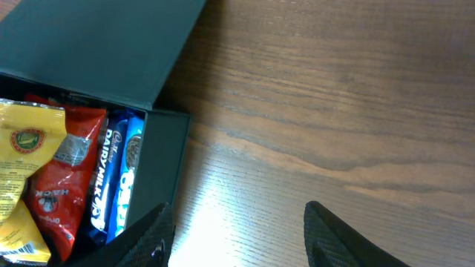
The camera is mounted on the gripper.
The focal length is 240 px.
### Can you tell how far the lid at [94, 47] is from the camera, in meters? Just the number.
0.216

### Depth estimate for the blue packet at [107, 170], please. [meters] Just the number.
0.246

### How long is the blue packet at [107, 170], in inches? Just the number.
5.3

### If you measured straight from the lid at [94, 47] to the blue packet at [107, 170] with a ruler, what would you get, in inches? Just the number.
4.7

